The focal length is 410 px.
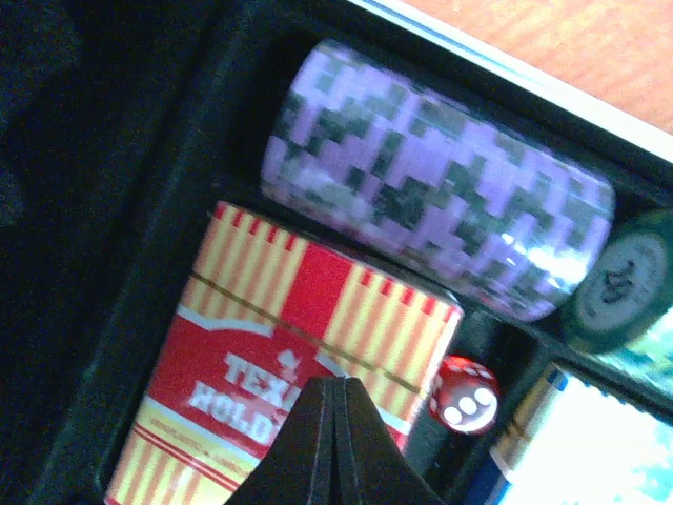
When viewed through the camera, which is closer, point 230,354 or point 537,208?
point 537,208

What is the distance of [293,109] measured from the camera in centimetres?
8.1

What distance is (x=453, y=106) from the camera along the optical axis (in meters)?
0.087

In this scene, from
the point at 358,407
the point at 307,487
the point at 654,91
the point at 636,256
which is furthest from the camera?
the point at 654,91

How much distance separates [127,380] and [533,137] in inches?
4.71

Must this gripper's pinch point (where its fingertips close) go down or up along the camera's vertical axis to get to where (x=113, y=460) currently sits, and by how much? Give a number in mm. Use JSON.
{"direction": "down", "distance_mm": 24}

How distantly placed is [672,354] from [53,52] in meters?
0.140

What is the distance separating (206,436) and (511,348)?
3.45 inches

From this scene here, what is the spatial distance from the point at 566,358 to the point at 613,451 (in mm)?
25

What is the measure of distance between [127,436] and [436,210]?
10.4cm

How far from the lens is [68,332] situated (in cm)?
9.4

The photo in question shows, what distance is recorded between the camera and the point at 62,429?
0.096m

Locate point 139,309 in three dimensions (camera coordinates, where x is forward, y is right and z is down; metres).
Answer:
(0.100, -0.047, 0.014)

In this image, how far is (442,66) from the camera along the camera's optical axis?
9.5 centimetres

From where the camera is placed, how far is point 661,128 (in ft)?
0.395

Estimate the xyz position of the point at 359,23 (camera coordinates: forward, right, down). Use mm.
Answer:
(93, 6, -53)

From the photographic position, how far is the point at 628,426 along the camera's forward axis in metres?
0.103

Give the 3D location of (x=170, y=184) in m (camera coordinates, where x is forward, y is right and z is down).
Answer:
(0.089, -0.035, -0.015)

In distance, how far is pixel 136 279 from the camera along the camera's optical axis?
0.094 m

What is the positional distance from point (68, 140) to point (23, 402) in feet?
0.206

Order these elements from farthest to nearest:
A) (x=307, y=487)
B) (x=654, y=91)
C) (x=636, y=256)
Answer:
(x=654, y=91) → (x=636, y=256) → (x=307, y=487)

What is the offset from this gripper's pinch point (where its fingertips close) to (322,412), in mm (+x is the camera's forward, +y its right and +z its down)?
(-21, -3, -6)

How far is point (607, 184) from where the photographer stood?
8.6cm

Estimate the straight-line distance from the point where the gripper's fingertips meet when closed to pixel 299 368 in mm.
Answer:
13

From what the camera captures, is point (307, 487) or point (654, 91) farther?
point (654, 91)

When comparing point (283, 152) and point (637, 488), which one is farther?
point (637, 488)

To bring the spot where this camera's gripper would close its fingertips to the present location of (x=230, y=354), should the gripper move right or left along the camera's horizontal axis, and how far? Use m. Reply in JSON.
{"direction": "left", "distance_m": 0.027}
